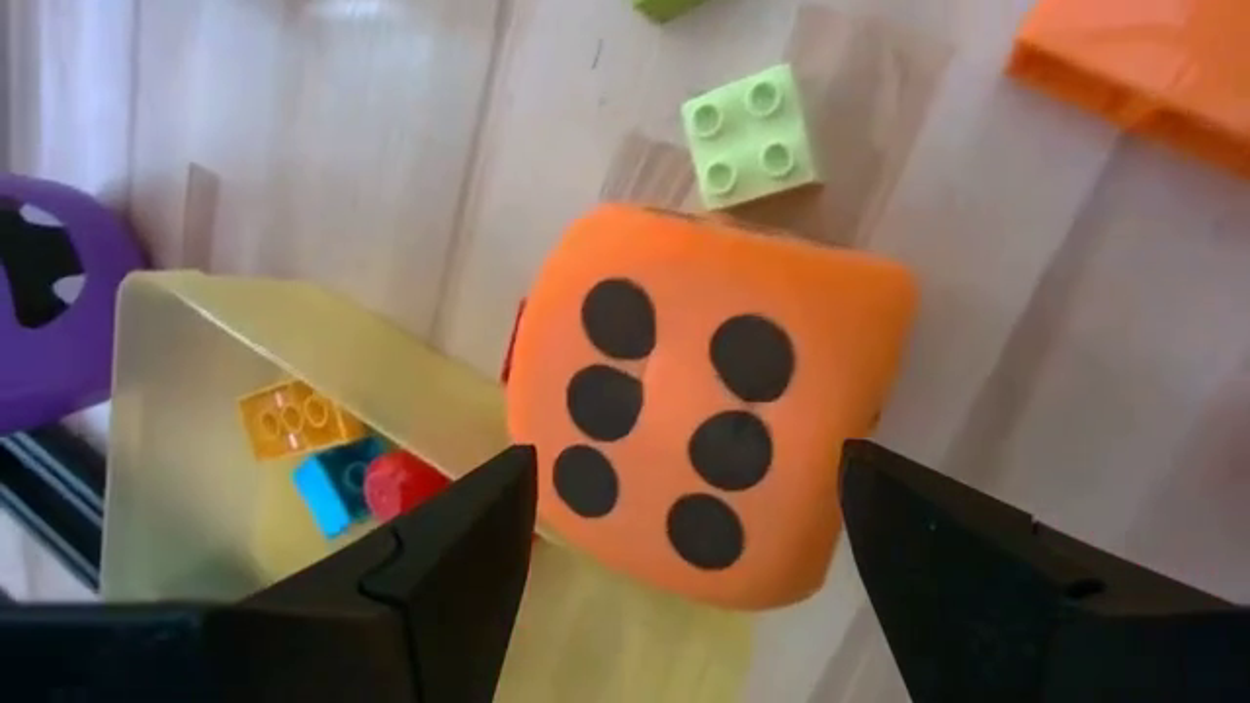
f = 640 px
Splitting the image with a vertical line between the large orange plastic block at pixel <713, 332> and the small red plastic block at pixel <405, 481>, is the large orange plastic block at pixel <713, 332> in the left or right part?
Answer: right
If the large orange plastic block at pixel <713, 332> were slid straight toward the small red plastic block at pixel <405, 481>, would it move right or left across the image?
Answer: left
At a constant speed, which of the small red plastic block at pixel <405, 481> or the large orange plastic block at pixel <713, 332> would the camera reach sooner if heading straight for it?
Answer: the large orange plastic block
